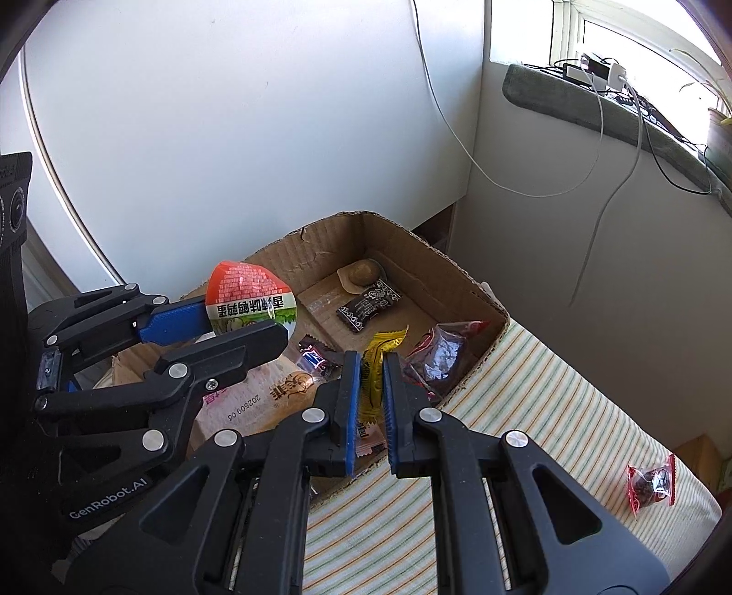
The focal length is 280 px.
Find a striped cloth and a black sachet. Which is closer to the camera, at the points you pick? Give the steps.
Striped cloth: pixel (526, 412), depth ≈ 17.6 cm
Black sachet: pixel (369, 305), depth ≈ 23.1 cm
Comparison: 17.6 < 23.1
Answer: striped cloth
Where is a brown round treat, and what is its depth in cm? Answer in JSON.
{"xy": [362, 273], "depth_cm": 25.1}
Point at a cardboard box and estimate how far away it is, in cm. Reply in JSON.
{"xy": [458, 284], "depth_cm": 19.5}
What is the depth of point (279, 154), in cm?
25.9
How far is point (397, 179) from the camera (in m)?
0.410
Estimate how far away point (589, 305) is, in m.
0.443
